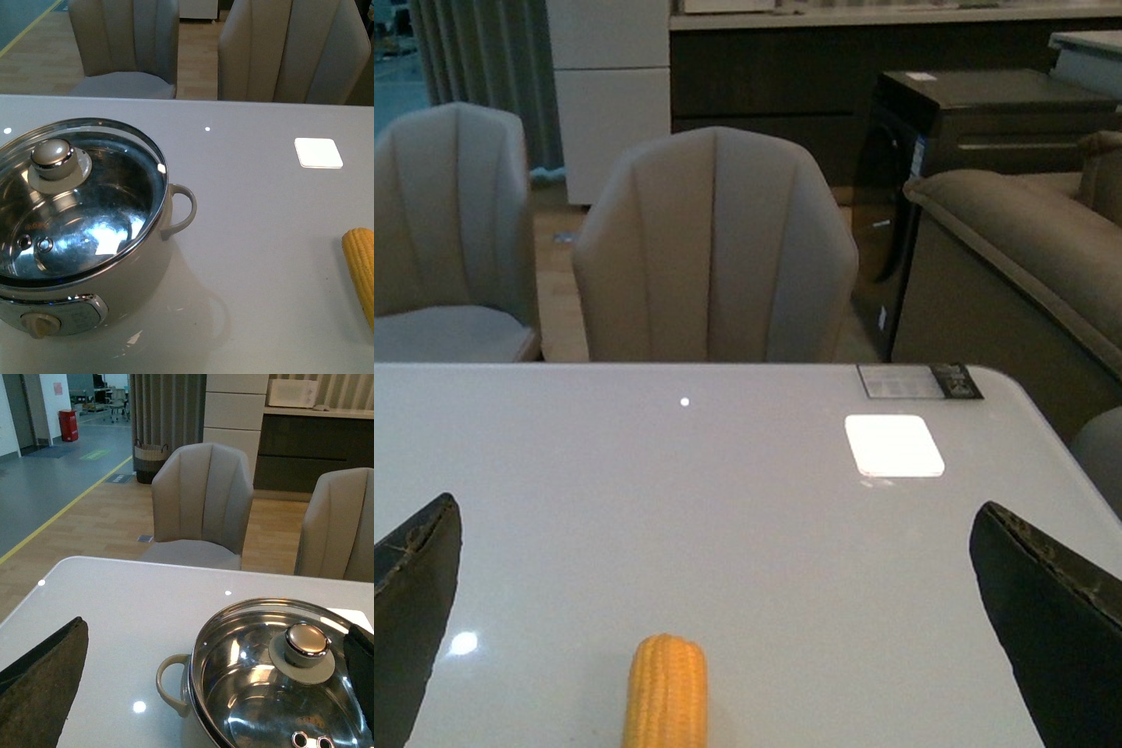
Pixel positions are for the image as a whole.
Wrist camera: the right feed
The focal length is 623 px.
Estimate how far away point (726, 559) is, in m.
0.551
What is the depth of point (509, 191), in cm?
116.2
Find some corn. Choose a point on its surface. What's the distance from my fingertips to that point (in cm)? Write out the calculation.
Where the fingertips would meet: pixel (713, 520), depth ≈ 10.0 cm
Corn: pixel (664, 689), depth ≈ 37.5 cm
Ahead = object depth - fingertip depth = 37.5 - 10.0 = 27.5 cm
Right of the fingertips ≈ -0.8 cm
Down from the fingertips ≈ 16.5 cm
Straight-line distance = √(ahead² + right² + down²) = √(27.5² + (-0.8)² + 16.5²) = 32.1 cm
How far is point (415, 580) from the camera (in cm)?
8.2
